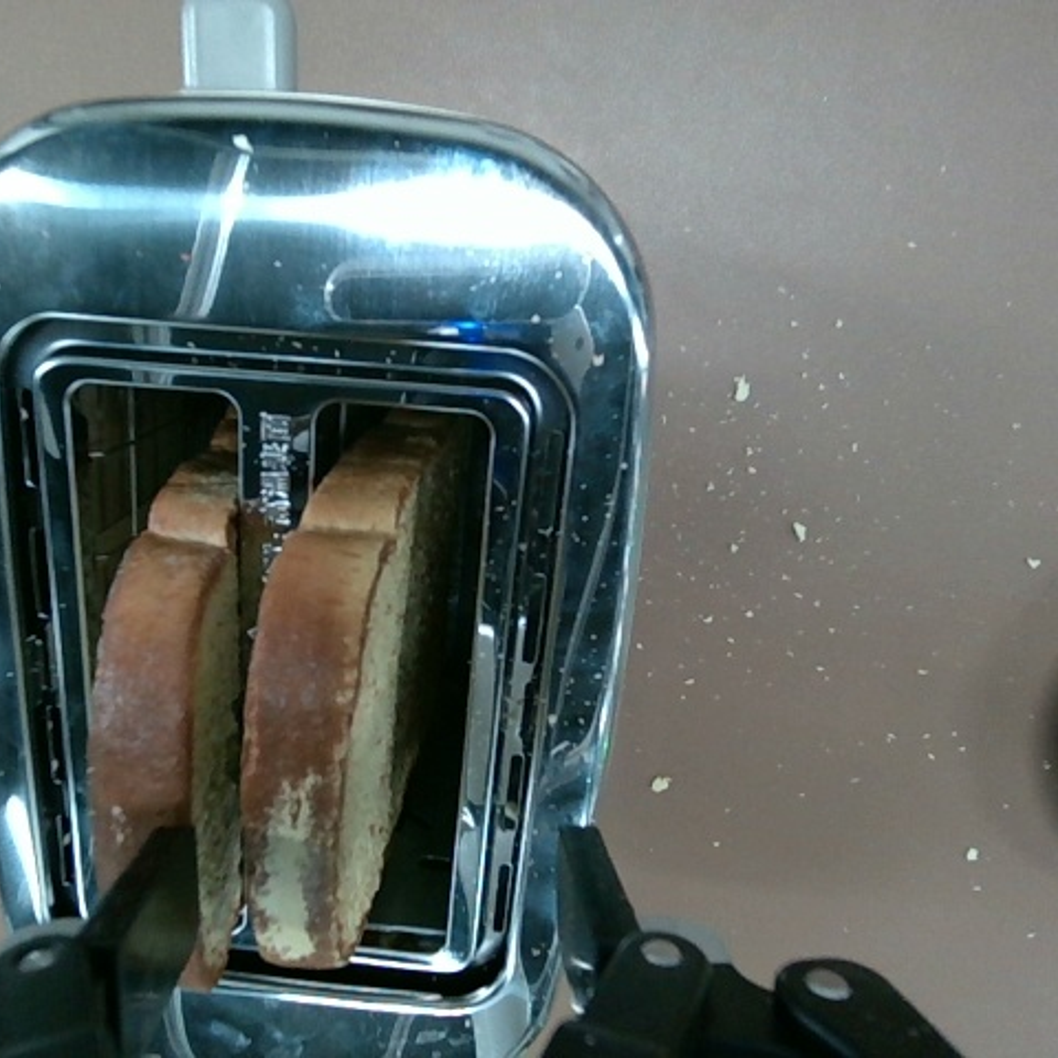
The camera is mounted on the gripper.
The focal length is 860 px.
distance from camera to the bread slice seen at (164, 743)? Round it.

I'd estimate 15 cm.

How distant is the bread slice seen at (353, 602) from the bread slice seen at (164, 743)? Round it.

4 cm

